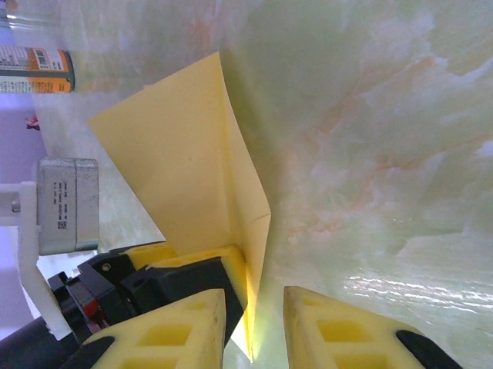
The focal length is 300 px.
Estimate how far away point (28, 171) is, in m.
0.662
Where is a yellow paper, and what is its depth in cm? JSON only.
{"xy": [173, 141], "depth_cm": 17.7}
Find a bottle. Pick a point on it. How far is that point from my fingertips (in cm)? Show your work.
Where the fingertips would meet: pixel (254, 302), depth ≈ 9.3 cm
Bottle: pixel (29, 69), depth ≈ 34.4 cm
Forward = object depth − fingertip depth = 34.4 − 9.3 = 25.1 cm
Right of the fingertips ≈ -25.5 cm
Down from the fingertips ≈ -17.0 cm
Distance = √(forward² + right² + down²) = √(25.1² + (-25.5)² + (-17.0)²) = 39.6 cm
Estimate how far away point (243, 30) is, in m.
0.157
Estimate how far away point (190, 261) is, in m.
0.154
